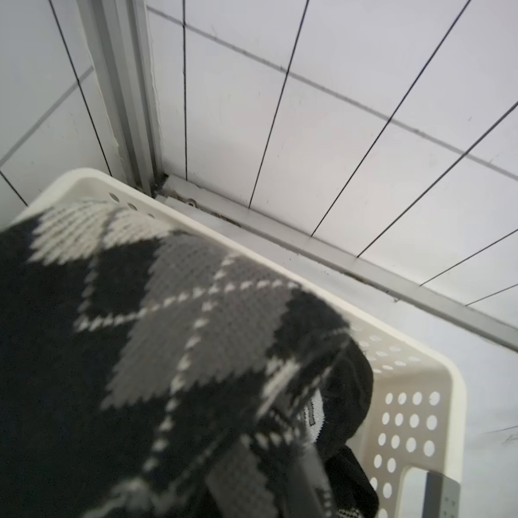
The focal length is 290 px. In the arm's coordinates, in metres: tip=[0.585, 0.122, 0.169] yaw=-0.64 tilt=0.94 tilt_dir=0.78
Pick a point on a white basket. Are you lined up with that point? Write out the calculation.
White basket: at (409, 432)
Going straight down, the gripper lands at: (208, 423)
Offset right in the picture: about 0.133 m
Offset up in the picture: about -0.006 m
Picture right, in the arm's axes = (cos(yaw), sin(yaw)) = (cos(-0.64), sin(-0.64)) = (0.802, -0.597)
Picture up, in the arm's axes = (-sin(yaw), cos(yaw)) = (0.597, 0.802)
Move = offset right * picture right + offset up * picture up = 0.133 * (0.802, -0.597) + (-0.006) * (0.597, 0.802) = (0.103, -0.084) m
Target = tip + move = (0.585, 0.122) + (0.103, -0.084) = (0.688, 0.038) m
Length of the move = sqrt(0.103^2 + (-0.084)^2) = 0.133 m
Lined up (within 0.02 m)? 0.133 >= 0.02, so no
